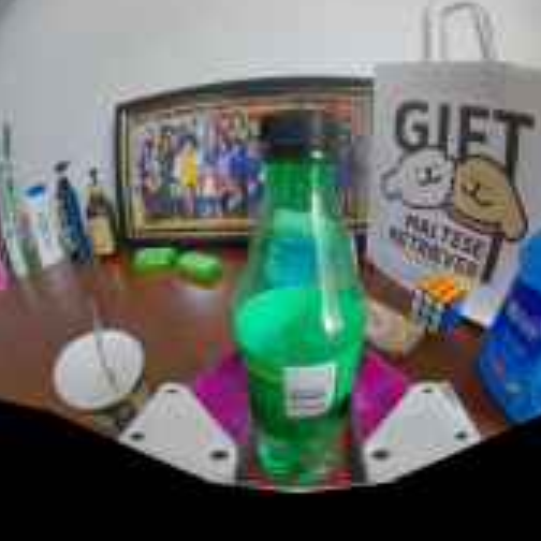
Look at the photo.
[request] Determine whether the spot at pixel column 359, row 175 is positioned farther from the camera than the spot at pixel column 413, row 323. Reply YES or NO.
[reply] YES
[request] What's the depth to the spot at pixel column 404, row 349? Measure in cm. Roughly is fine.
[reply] 29 cm
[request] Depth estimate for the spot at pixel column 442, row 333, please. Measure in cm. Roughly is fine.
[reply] 32 cm
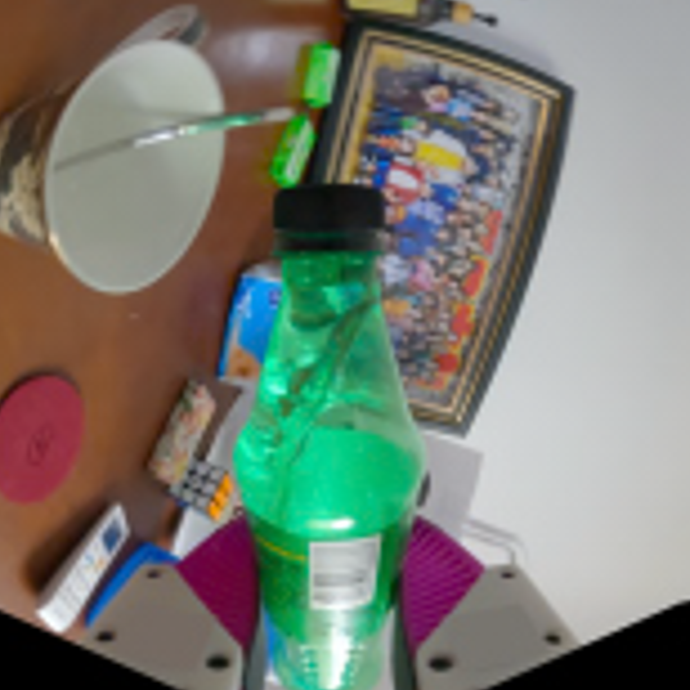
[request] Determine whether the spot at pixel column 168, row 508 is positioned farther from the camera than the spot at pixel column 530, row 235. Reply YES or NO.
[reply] NO
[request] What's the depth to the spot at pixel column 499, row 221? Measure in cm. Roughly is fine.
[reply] 54 cm
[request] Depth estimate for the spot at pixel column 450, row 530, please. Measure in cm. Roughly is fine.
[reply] 46 cm
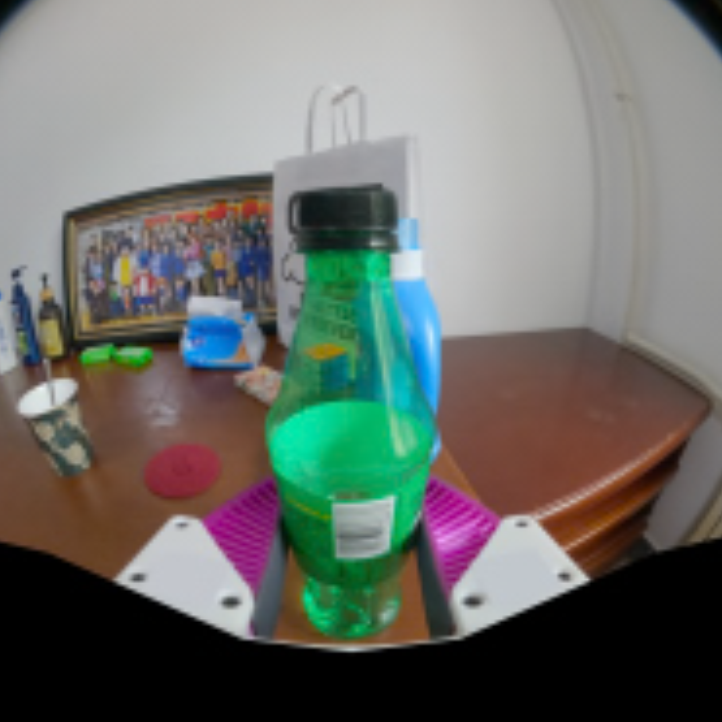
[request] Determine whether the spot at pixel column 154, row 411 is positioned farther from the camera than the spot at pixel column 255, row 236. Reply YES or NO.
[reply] NO
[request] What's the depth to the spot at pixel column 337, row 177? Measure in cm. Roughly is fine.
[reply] 44 cm
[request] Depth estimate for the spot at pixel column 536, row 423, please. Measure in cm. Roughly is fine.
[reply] 53 cm
